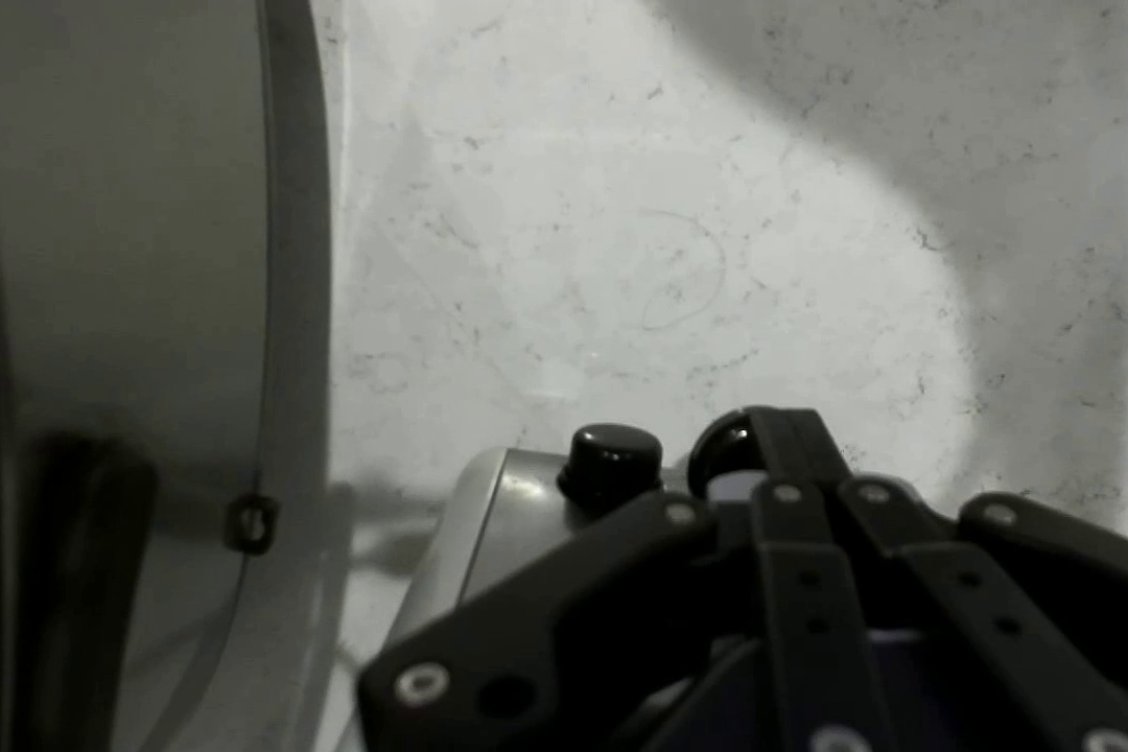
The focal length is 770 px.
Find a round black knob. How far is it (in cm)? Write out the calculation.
Pixel: (612, 468)
Edges: (563, 469), (660, 469)
Span in pixels = 660 − 563 = 97 px
Actual span ≈ 2.5 cm
Distance from the camera = focal length × actual span ÷ span in pixels = 770 × 2.5 ÷ 97 = 19.8 cm
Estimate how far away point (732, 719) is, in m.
0.08
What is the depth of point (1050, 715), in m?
0.07
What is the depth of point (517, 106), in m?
0.23
